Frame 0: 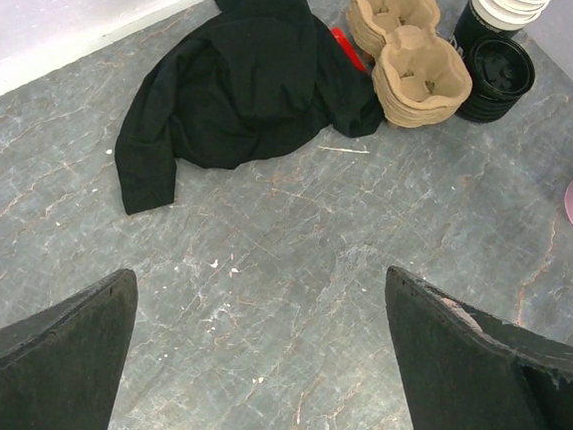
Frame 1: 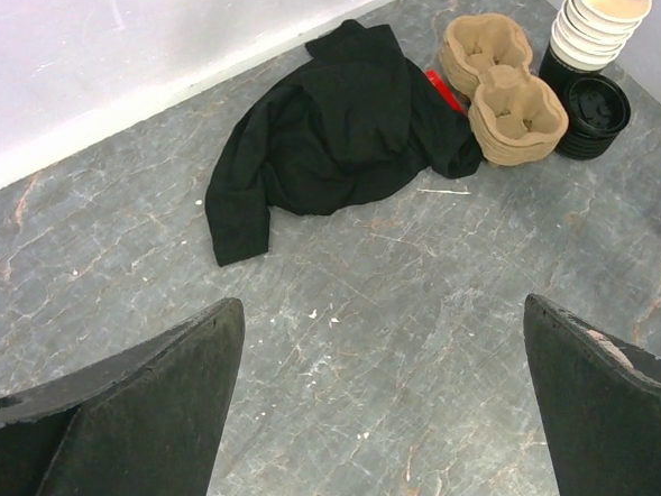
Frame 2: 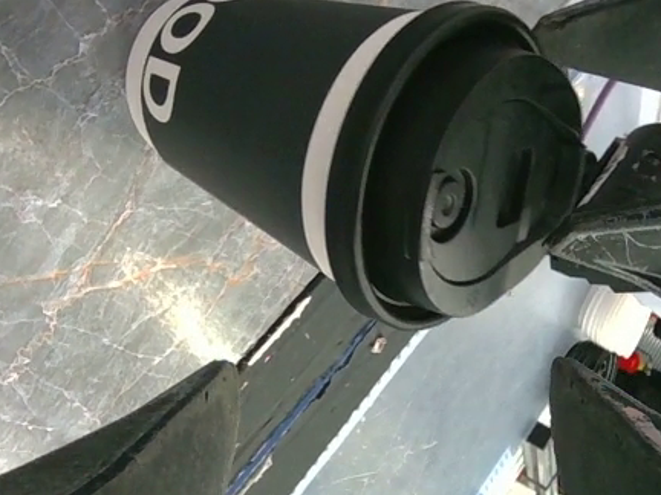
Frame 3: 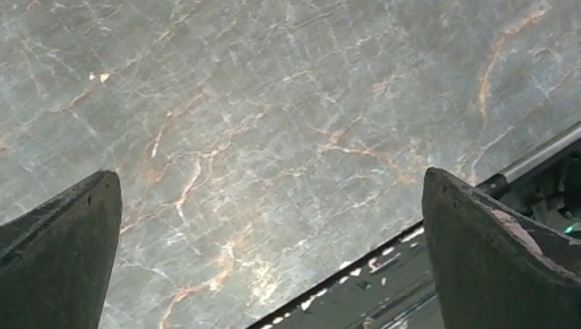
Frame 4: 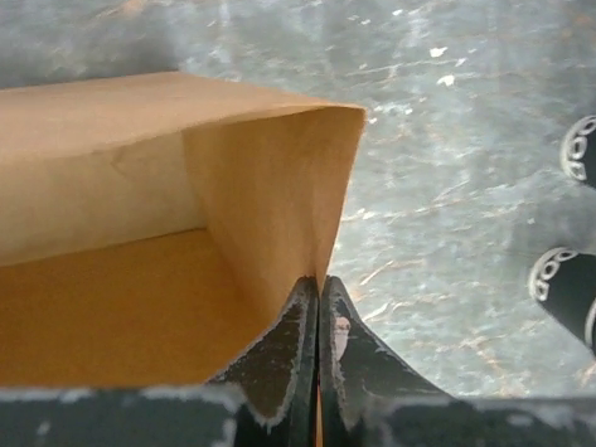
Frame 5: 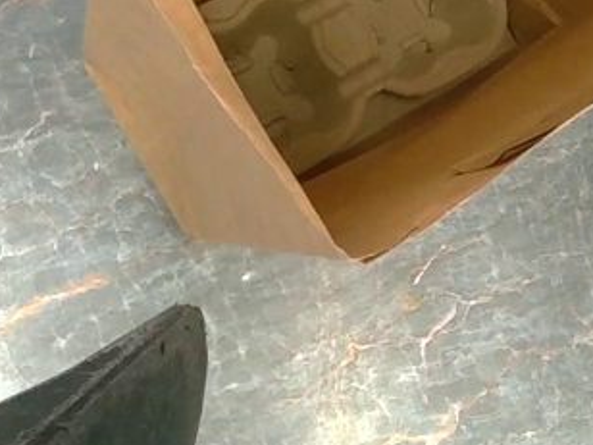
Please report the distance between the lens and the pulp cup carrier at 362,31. ~495mm.
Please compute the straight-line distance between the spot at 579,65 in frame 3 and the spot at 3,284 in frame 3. ~583mm.
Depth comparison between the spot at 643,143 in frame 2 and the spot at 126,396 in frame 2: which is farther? The spot at 643,143 in frame 2.
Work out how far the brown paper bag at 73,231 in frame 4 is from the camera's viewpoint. ~386mm.
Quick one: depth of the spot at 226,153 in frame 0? ~542mm.
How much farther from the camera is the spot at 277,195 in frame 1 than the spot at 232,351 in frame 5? 78mm.
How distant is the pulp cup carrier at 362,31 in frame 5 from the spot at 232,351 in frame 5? ~206mm.
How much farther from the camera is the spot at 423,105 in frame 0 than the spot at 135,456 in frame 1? 437mm.
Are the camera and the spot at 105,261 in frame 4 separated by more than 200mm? Yes.
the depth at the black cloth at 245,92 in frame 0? ~526mm.
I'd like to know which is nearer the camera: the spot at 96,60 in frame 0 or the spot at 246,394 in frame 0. The spot at 246,394 in frame 0.
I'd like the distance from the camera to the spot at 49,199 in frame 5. ~489mm.
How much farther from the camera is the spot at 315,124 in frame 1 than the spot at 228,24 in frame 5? 113mm.
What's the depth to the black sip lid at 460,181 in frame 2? ~157mm.
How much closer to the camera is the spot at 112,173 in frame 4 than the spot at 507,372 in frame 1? 147mm.
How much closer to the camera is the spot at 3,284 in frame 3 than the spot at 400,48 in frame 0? 471mm.
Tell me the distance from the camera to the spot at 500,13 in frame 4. ~434mm.
